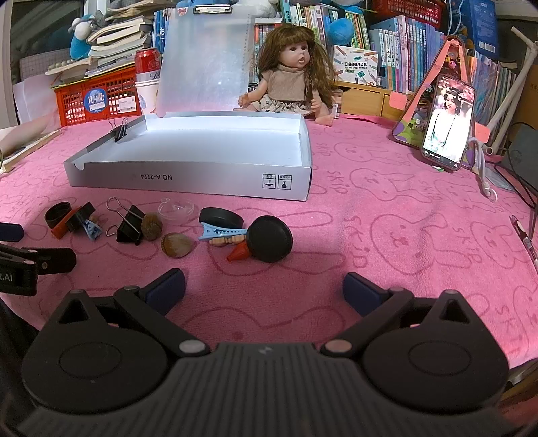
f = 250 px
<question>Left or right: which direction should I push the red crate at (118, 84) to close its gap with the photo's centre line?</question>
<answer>right</answer>
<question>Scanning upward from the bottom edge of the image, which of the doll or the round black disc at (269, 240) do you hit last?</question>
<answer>the doll</answer>
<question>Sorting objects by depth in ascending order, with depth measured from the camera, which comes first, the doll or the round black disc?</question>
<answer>the round black disc</answer>
